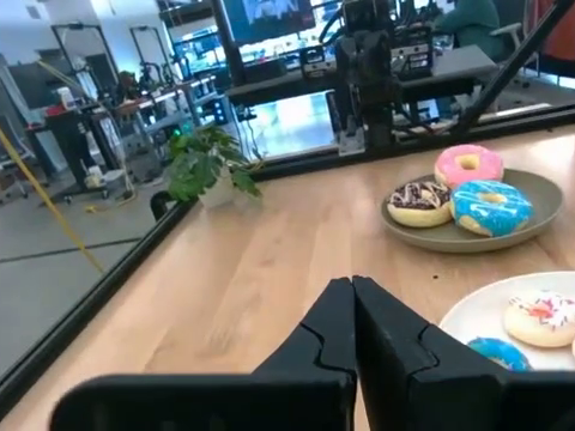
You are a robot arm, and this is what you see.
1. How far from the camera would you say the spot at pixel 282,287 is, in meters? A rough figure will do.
0.40 meters
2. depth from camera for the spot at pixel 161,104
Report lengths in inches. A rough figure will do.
151 inches
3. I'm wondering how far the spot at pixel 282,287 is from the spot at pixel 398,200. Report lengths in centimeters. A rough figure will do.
17 centimeters
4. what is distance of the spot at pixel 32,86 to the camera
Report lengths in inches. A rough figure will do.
136 inches
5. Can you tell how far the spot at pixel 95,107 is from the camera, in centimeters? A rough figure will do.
349 centimeters
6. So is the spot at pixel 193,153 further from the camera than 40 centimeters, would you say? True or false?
true
